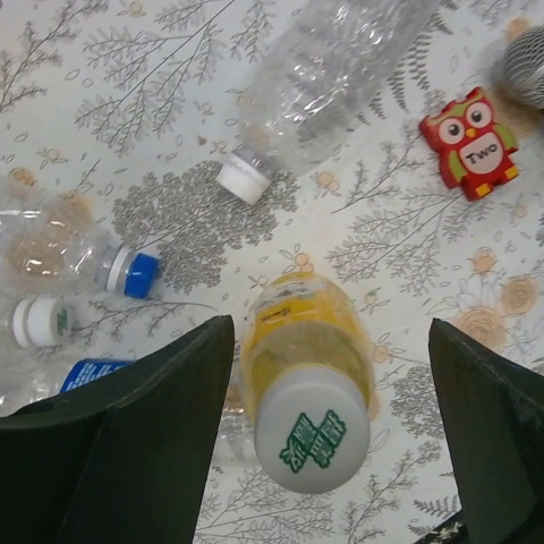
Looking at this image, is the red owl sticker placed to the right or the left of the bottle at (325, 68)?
right

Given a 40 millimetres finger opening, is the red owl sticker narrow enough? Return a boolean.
false

